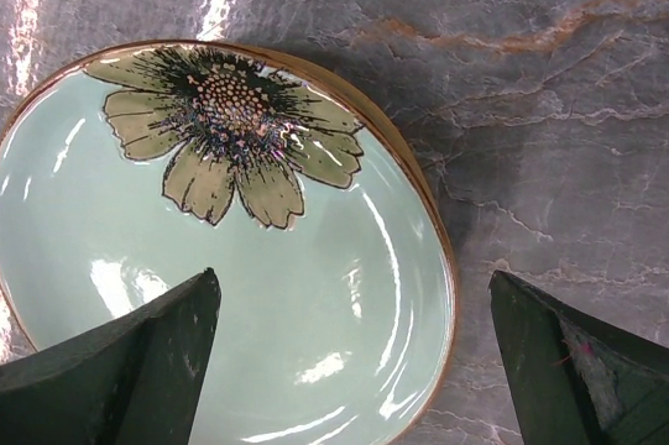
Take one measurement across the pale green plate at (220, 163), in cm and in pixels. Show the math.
Actual size ≈ 18.9 cm
Opposite edges: (31, 96), (432, 393)
Size in pixels = √((432 − 31)² + (393 − 96)²) = 499 px
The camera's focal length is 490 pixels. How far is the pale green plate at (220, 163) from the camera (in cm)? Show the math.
Depth = focal length × actual size / size in pixels = 490 × 18.9 / 499 = 18.6 cm
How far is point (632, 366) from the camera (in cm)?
7.7
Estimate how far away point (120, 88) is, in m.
0.174
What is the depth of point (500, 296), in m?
0.141
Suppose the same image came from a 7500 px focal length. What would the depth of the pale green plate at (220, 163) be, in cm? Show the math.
Depth = focal length × actual size / size in pixels = 7500 × 18.9 / 499 = 284.1 cm
